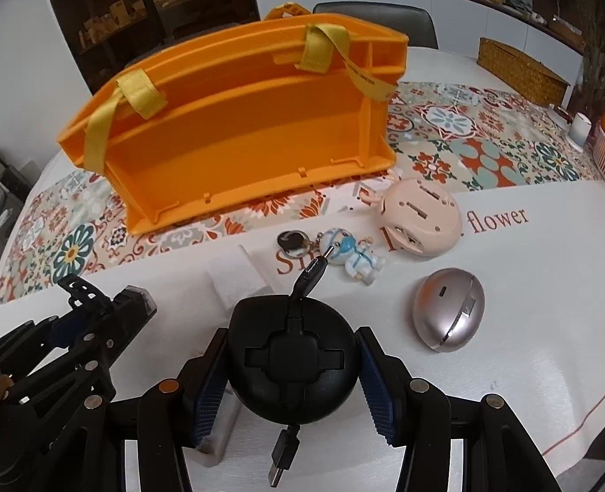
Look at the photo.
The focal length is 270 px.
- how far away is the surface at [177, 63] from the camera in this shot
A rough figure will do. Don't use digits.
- Twenty-five centimetres
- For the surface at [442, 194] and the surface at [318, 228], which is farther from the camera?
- The surface at [318, 228]
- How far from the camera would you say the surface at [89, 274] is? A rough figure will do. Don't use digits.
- Twenty-four centimetres
